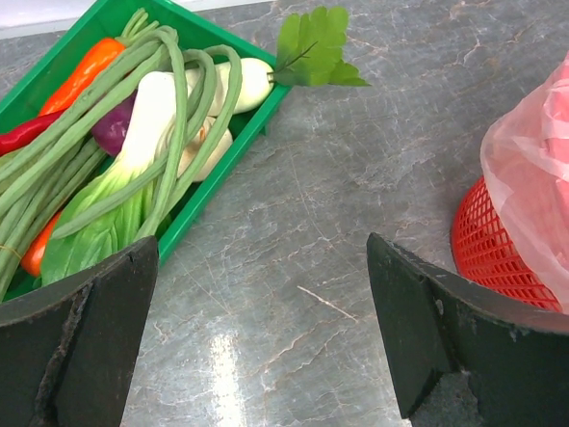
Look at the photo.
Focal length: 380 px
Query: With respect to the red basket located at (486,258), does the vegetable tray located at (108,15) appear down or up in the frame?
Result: Up
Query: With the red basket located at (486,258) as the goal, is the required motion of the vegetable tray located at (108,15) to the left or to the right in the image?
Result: Right
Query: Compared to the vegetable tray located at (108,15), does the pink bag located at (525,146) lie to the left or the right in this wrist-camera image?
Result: Right
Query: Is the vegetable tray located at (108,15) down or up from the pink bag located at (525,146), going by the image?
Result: Up
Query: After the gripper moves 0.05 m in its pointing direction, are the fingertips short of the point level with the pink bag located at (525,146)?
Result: Yes
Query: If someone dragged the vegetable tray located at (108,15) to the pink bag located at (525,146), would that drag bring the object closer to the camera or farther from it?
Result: Closer
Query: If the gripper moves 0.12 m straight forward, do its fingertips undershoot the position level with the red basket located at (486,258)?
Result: No
